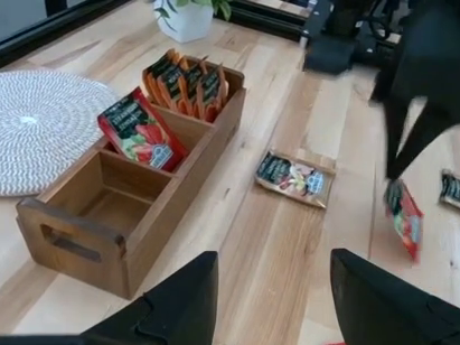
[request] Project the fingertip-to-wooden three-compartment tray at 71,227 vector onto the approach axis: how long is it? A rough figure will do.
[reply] 106mm
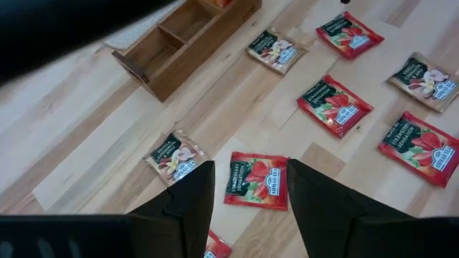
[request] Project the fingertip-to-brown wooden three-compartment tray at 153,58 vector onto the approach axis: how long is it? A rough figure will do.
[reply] 298mm
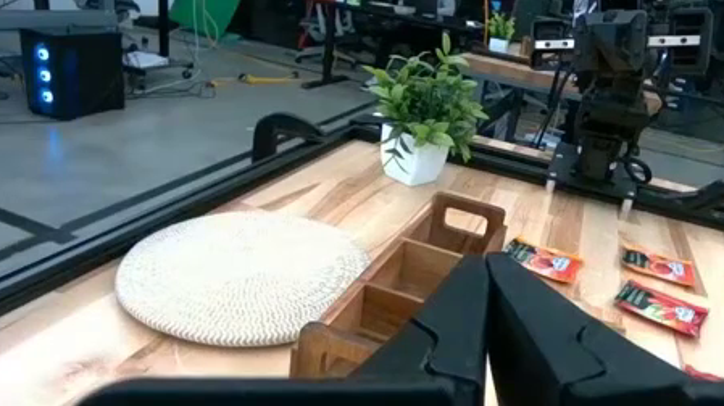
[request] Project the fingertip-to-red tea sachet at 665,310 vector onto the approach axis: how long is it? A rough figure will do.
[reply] 321mm
